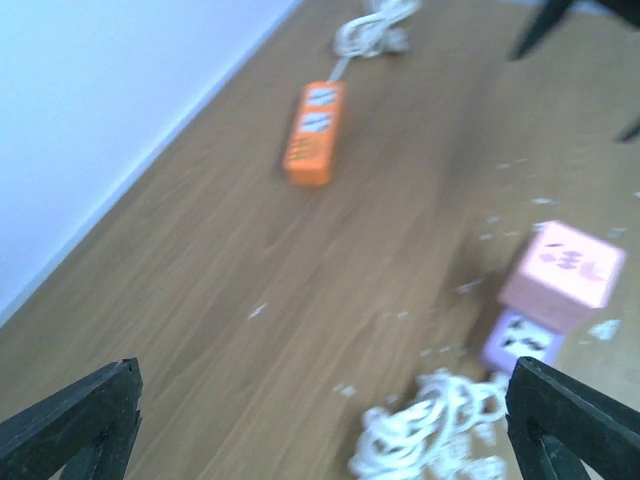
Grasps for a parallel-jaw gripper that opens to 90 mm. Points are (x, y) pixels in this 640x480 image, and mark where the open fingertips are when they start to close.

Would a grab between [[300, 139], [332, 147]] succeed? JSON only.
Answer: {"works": false, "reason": "too_narrow"}

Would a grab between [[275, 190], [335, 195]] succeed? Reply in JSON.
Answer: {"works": false, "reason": "misses"}

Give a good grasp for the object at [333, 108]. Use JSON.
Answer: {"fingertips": [[291, 130], [348, 135]]}

